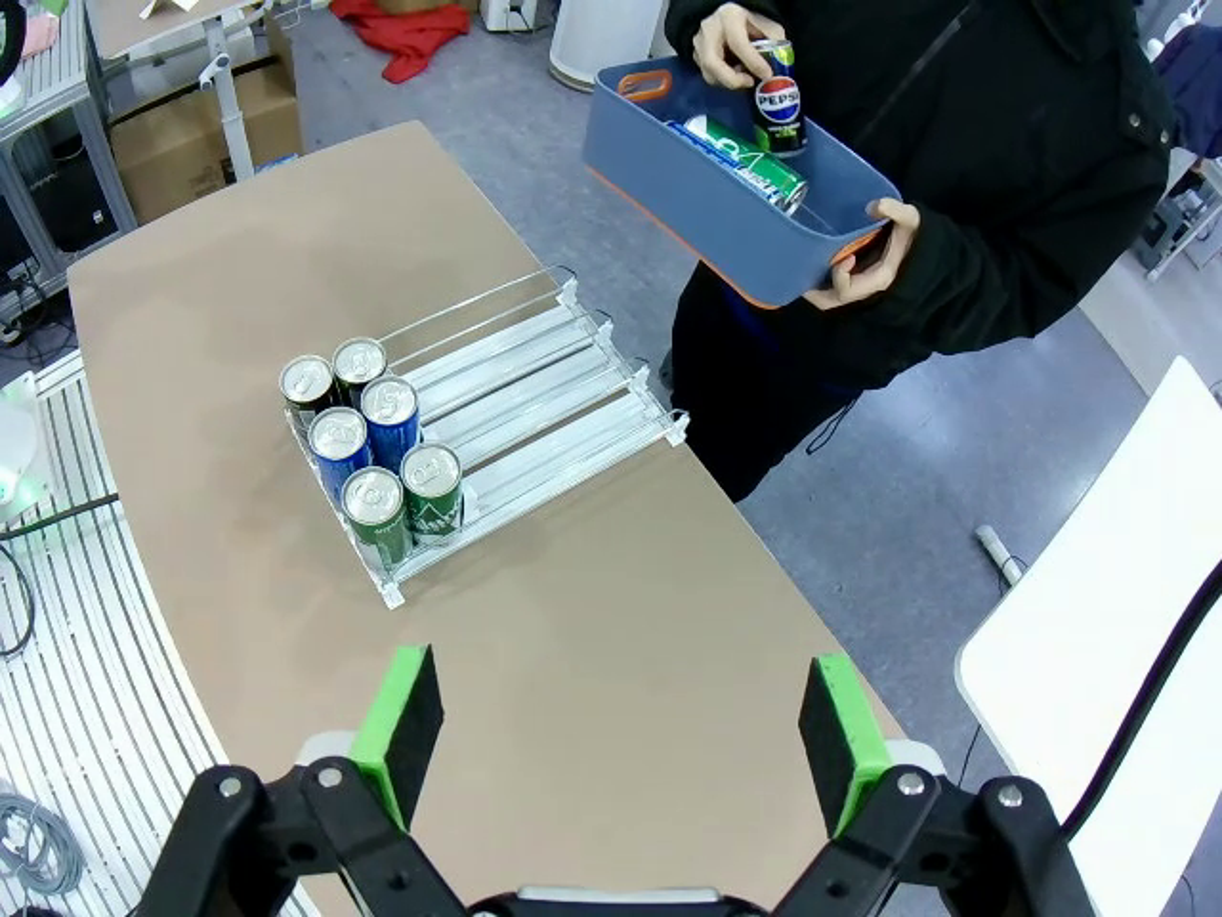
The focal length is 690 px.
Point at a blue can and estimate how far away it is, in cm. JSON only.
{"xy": [388, 400], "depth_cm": 58.4}
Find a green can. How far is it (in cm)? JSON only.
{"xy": [430, 469], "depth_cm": 56.5}
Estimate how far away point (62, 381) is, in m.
0.799
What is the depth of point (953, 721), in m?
1.665
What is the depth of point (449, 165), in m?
0.924
